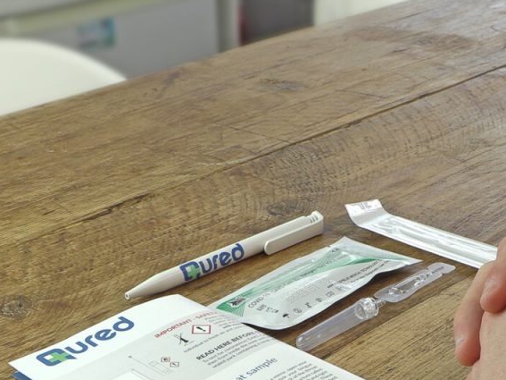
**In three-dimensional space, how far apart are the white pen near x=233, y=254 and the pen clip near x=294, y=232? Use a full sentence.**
The white pen near x=233, y=254 and the pen clip near x=294, y=232 are 3.5 cm apart.

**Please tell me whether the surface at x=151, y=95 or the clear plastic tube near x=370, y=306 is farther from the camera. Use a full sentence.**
Of the surface at x=151, y=95 and the clear plastic tube near x=370, y=306, the one sitting further away is the surface at x=151, y=95.

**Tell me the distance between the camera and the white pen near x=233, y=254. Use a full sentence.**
Looking through the camera, the white pen near x=233, y=254 is about 75.7 cm away.

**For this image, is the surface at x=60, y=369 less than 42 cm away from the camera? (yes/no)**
no

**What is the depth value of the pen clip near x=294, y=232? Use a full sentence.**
The range from the camera to the pen clip near x=294, y=232 is 77.5 cm.

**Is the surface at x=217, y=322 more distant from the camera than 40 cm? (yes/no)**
yes

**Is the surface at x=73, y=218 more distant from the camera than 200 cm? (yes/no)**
no

